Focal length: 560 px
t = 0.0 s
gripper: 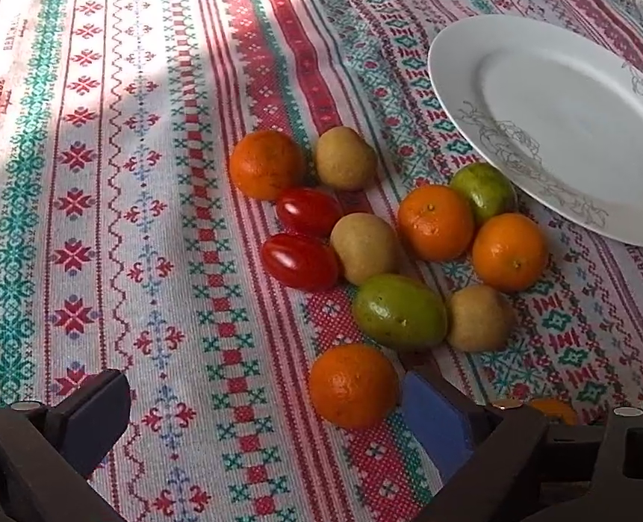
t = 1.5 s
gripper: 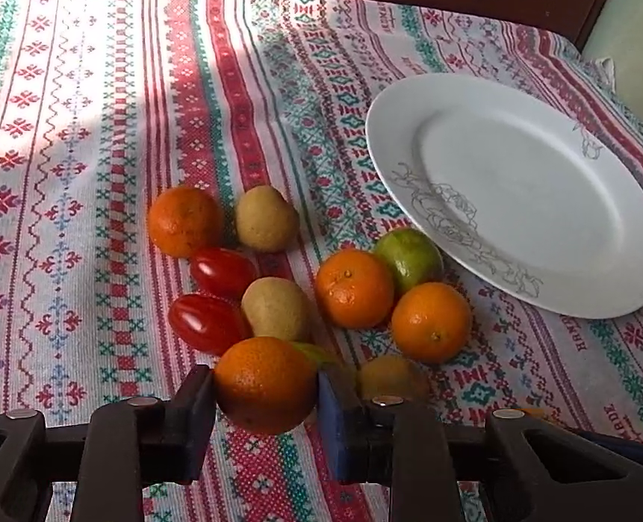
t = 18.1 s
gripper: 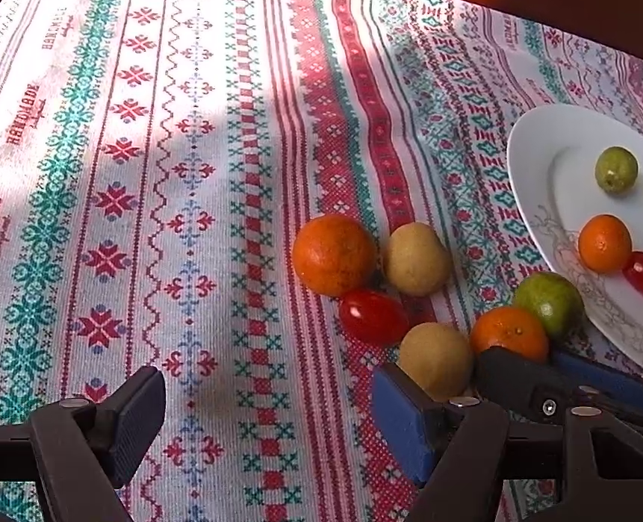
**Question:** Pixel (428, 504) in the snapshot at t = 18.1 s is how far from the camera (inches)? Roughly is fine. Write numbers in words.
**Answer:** three inches

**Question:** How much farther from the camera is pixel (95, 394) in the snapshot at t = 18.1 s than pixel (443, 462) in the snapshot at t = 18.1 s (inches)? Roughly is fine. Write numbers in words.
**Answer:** three inches

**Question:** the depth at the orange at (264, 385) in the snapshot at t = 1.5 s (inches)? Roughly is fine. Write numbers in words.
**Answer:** five inches

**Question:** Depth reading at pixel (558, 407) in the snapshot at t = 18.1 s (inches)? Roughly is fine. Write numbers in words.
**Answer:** seven inches

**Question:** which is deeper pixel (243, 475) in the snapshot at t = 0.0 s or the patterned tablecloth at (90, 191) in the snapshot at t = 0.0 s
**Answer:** the patterned tablecloth at (90, 191) in the snapshot at t = 0.0 s

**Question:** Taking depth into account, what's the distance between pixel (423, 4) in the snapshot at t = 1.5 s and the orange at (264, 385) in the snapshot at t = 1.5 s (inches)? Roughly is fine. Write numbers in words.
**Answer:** sixteen inches

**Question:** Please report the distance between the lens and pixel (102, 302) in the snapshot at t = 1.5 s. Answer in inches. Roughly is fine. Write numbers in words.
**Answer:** eight inches

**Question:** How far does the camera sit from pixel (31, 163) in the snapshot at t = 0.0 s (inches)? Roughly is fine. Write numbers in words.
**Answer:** nine inches

